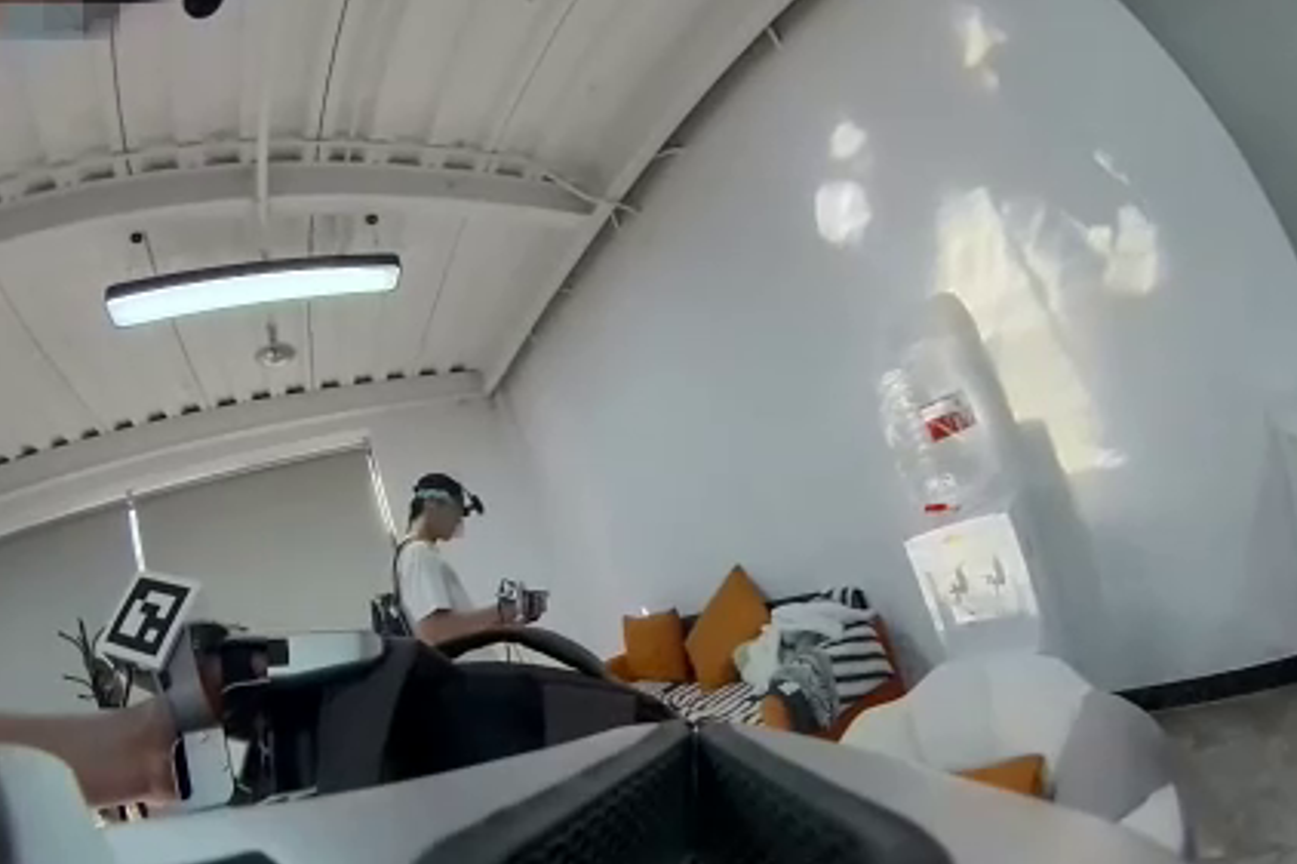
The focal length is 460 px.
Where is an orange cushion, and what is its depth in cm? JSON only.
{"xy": [736, 619], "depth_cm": 194.9}
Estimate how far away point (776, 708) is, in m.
1.242
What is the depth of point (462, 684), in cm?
29.8
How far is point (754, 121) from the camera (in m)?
1.548
